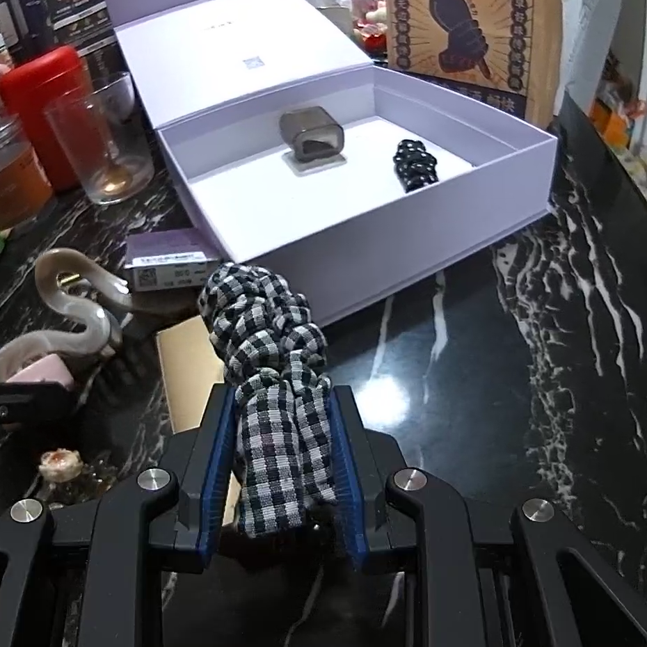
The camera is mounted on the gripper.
With y measured upward from the image's bottom edge, is the y of the black studded hair clip near (x=414, y=163) greater than the y of the black-and-white checked scrunchie near (x=270, y=344)?
=> yes
In top-left-origin pixel coordinates, would checking whether the y of the black-and-white checked scrunchie near (x=270, y=344) exceeds the y of the black studded hair clip near (x=414, y=163) return true?
=> yes
After a vertical flip (top swapped with bottom), which half of the image would the part of the printed paper bag near (x=465, y=11) be in, left or right?
=> right
